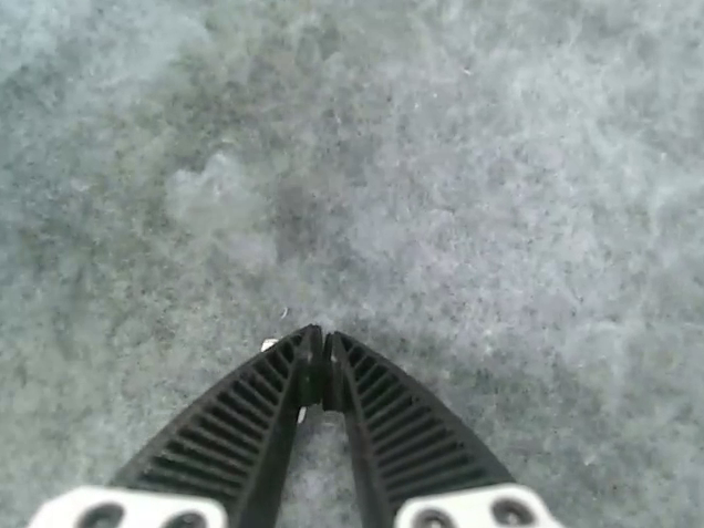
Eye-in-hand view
**Question:** Estimate the distance between the camera and the spot at <520, 225>.
**Answer:** 12.9 cm

**Question:** Estimate the real-world distance between the spot at <497, 238> and the spot at <252, 172>.
**Answer:** 6.7 cm

**Question:** How far from the camera would you say the spot at <454, 344> is?
**Answer:** 12.8 cm

**Question:** Depth to the spot at <52, 465>, please.
**Answer:** 13.1 cm

**Question:** Please compute the straight-line distance between the spot at <454, 344> and the spot at <52, 465>.
**Answer:** 10.9 cm

**Question:** Need depth of the spot at <279, 47> from the camera.
**Answer:** 13.6 cm

**Question:** Depth reading at the spot at <497, 238>?
**Answer:** 12.9 cm

